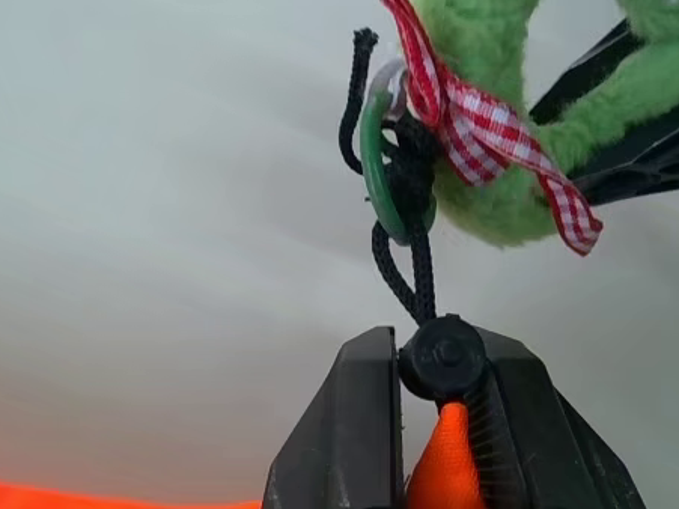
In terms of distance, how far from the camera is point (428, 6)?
3.67 inches

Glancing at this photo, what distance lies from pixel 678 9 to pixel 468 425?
7.2 centimetres

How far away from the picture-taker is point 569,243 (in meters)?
0.093

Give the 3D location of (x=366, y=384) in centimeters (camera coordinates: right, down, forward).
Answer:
(0.4, 1.7, 7.9)

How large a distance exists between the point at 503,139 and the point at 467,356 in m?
0.032

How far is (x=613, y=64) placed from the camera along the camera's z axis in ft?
0.364

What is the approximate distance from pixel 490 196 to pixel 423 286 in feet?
0.060

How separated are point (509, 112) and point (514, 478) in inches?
2.05

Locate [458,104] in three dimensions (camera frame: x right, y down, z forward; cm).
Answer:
(1.8, -2.2, 8.9)

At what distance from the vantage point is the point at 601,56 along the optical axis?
4.49 inches

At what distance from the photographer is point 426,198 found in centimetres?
9.8

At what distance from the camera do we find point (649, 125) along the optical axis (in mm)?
100

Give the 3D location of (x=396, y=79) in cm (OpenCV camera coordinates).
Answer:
(0.9, -2.8, 9.5)

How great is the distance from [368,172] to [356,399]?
38mm

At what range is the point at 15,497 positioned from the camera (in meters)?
0.098

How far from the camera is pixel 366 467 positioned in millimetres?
64

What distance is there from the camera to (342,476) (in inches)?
2.49
